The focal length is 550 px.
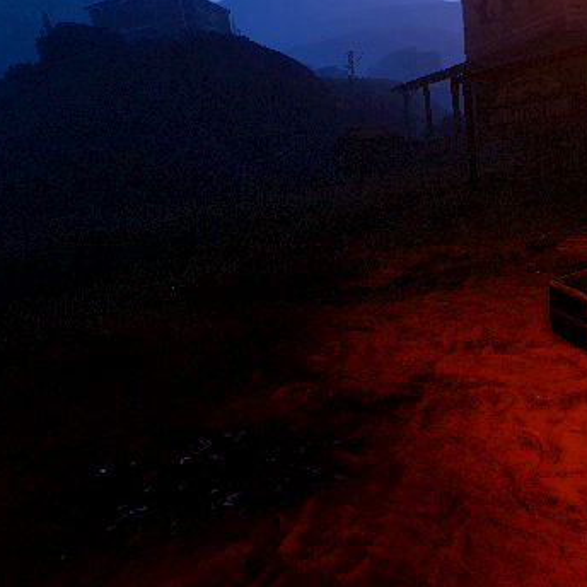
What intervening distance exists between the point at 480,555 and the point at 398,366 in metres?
1.79

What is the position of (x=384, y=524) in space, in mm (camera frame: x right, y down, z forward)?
(362, 911, 2029)

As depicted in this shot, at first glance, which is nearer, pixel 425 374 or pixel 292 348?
pixel 425 374

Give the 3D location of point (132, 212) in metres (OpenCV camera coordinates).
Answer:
(-5.84, -2.88, 21.82)

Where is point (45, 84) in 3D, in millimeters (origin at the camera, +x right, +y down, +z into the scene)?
(-12745, -10734, 32173)

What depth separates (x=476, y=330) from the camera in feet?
12.4

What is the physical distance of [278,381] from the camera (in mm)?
3660

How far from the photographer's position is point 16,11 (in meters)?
74.0

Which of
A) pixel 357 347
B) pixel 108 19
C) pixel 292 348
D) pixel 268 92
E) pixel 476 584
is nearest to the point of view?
pixel 476 584

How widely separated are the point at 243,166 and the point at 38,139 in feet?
32.0

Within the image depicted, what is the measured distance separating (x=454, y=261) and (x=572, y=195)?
4114 millimetres

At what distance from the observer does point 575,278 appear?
354 centimetres

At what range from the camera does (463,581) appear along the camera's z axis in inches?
66.0

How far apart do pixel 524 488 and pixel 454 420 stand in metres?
0.65

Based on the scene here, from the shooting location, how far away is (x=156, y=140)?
28.0 meters

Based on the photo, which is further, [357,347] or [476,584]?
[357,347]

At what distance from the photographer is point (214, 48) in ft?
109

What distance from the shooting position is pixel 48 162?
2444 centimetres

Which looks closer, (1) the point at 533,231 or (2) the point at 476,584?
(2) the point at 476,584

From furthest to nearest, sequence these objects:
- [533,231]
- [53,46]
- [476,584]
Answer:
[53,46], [533,231], [476,584]

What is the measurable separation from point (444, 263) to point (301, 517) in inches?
158

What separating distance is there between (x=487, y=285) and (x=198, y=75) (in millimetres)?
30005

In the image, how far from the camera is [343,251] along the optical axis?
22.6ft
